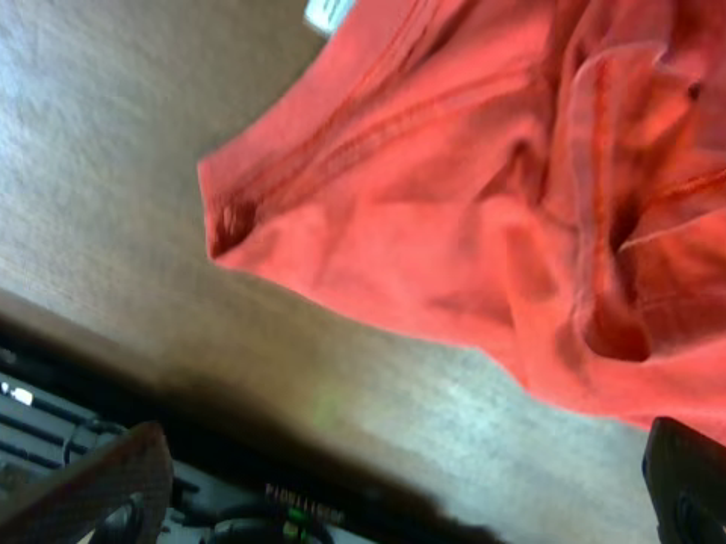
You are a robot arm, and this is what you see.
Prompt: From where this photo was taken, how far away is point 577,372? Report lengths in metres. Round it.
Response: Approx. 0.20 metres.

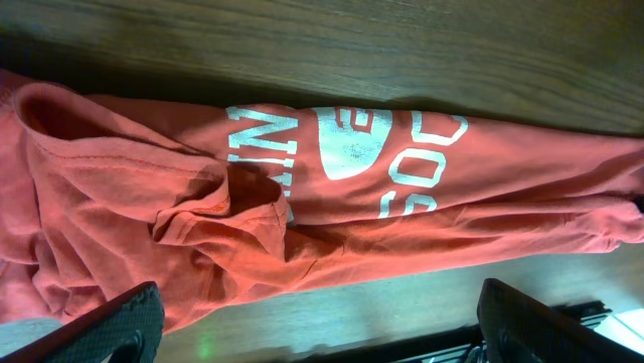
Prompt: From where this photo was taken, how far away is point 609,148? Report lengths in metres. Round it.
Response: Approx. 0.32 metres.

